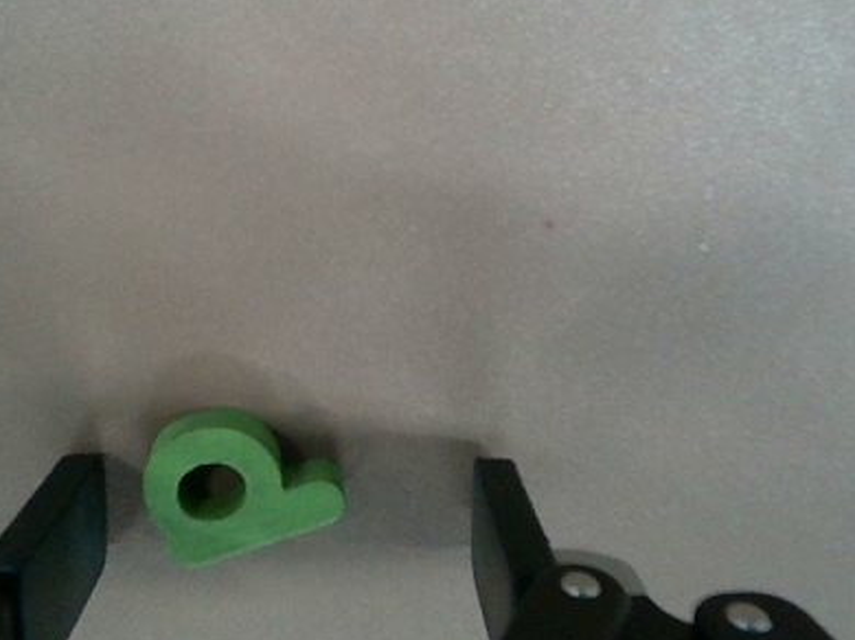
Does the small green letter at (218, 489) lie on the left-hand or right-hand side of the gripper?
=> left
